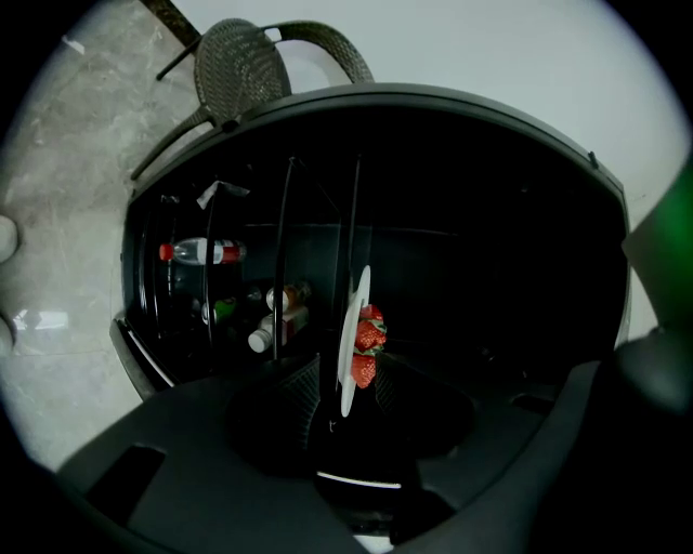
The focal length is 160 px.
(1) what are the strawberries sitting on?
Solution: a white plate
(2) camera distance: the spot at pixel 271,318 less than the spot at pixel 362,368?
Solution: No.
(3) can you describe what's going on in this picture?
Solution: a wide fisheye view, turned sideways, looks into a dark open compartment with shelves, which looks like a fridge. there are a few bottles inside and some strawberries on a white plate near the gripper. outside it you can see a woven chair, a pale wall and a shiny grey floor.
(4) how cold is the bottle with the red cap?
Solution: can't tell its temperature from a photo.
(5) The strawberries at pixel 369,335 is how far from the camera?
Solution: That's 6.2 inches.
